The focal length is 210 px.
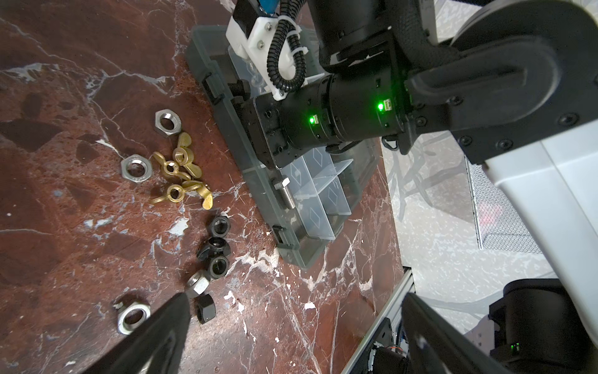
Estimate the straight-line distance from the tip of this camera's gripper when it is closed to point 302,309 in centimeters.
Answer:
28.2

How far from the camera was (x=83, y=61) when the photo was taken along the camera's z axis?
18.7cm

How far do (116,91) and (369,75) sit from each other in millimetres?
232

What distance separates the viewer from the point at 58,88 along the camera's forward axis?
17.5 cm

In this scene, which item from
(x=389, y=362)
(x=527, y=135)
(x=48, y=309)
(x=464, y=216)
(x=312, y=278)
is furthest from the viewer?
(x=464, y=216)

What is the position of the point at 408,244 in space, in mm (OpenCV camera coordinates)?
(354, 175, 670)

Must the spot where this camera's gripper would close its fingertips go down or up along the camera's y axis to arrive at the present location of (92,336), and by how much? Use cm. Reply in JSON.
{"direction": "down", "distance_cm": 6.6}

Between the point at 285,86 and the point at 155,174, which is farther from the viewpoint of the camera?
the point at 155,174

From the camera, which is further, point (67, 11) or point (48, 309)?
point (67, 11)

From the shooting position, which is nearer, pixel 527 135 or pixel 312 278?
pixel 527 135

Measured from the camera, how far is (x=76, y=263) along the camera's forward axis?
0.567 feet

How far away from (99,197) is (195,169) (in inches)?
3.28

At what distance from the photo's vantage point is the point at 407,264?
26.96 inches

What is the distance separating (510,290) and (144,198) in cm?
40.4

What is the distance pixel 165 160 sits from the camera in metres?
0.23

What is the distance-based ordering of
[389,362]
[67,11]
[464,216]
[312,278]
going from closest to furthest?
[67,11] → [312,278] → [389,362] → [464,216]

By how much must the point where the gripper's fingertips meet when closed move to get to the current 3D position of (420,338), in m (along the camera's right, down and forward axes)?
(0.049, 0.005, -0.012)

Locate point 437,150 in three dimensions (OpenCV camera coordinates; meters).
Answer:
(0.381, -0.090, 0.573)

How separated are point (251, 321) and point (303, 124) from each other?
0.24 m

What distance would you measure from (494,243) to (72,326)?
677 mm

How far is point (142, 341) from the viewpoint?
6.6 cm

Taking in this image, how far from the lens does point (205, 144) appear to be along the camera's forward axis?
0.26 meters

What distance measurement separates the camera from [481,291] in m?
0.56

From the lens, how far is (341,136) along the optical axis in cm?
17.8

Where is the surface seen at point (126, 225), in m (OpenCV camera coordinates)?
(-0.161, 0.035, 0.197)

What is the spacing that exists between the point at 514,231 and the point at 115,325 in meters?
0.66

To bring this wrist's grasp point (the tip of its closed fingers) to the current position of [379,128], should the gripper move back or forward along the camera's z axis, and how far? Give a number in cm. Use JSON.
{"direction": "forward", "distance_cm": 6.2}
